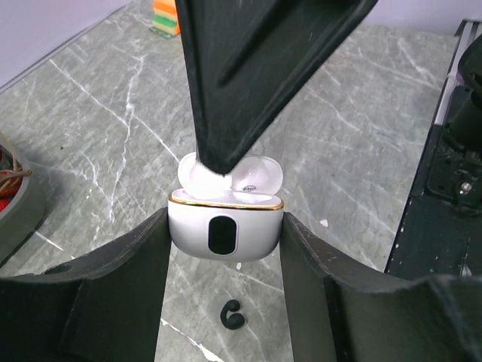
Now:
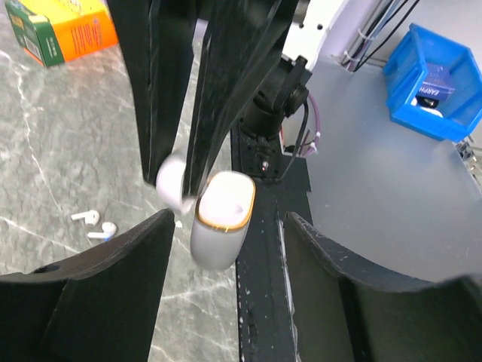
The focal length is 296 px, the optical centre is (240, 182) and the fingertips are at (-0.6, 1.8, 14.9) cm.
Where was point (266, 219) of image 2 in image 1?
[442, 257]
